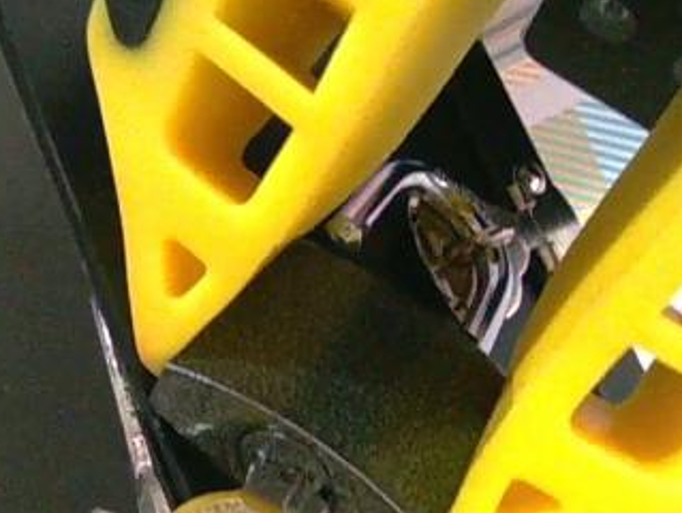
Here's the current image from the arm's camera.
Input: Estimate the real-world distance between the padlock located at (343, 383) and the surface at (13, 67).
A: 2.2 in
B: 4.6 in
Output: A
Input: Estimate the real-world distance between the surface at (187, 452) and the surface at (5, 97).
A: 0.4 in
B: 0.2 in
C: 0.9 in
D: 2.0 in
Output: D
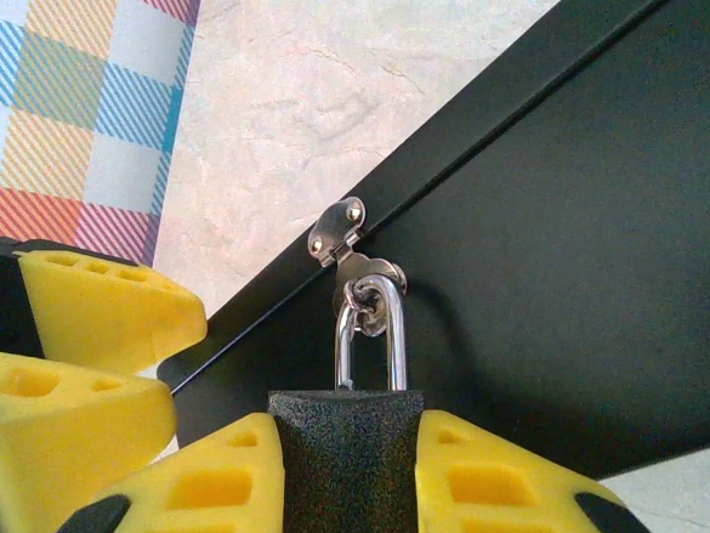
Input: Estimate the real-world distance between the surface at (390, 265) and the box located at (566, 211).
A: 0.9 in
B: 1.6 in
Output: B
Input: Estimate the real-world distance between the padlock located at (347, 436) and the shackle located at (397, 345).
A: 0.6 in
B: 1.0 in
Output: B
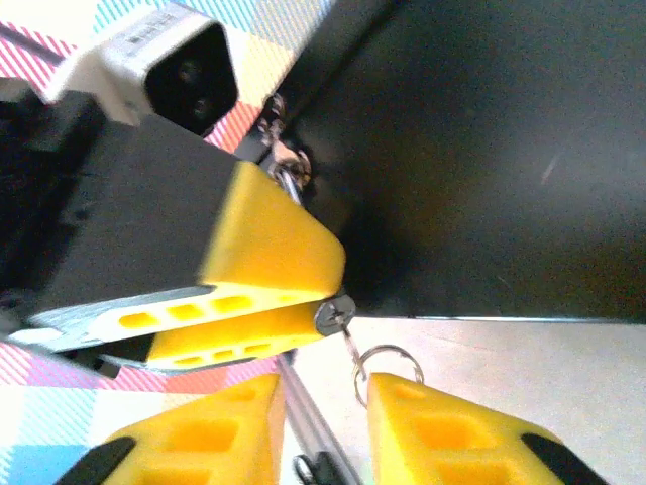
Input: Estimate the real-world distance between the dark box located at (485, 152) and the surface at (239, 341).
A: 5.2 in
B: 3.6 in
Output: B
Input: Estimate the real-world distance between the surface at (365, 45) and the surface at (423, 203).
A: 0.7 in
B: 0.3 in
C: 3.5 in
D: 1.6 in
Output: D
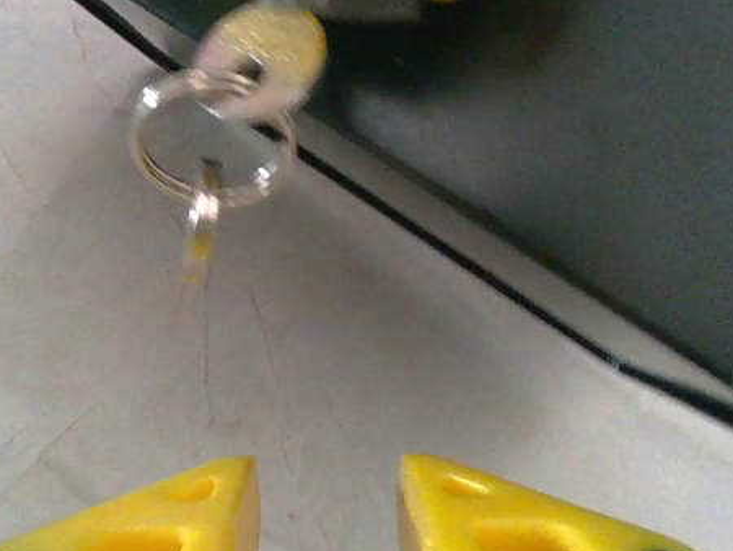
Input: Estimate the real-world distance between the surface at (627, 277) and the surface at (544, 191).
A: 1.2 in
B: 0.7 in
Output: B
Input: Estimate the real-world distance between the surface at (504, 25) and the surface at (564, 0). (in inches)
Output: 0.4 in
